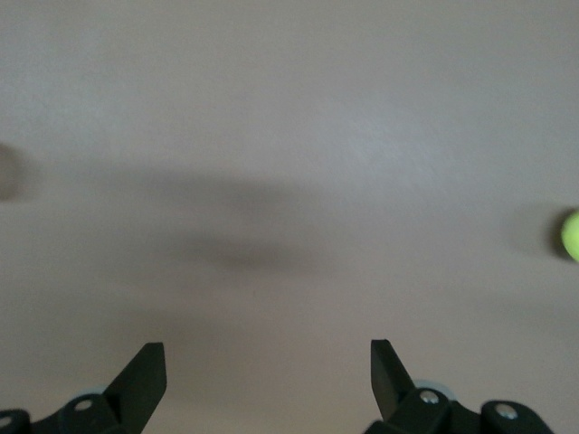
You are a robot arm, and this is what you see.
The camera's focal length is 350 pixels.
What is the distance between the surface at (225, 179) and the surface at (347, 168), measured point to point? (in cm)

15

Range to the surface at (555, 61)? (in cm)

39

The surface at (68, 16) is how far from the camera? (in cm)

42

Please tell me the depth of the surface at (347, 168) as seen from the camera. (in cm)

42

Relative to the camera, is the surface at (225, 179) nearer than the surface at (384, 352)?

no

